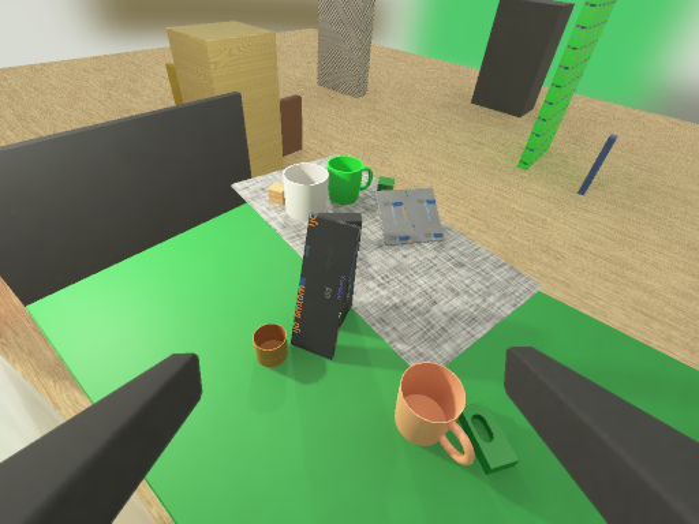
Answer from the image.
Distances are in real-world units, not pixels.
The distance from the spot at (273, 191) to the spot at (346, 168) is 7.0 in.
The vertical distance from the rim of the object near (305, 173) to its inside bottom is 3.4 in.
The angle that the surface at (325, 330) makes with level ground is 71 degrees.
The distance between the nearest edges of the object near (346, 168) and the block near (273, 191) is 3.4 in.
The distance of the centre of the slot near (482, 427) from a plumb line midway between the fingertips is 9.0 in.
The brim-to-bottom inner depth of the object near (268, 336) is 1.5 in.
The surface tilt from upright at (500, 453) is 90 degrees.
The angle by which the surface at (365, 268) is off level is 0 degrees.
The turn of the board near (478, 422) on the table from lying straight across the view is 75 degrees.
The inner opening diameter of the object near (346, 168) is 2.9 in.
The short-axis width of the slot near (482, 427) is 0.7 in.
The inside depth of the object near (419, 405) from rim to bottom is 2.7 in.
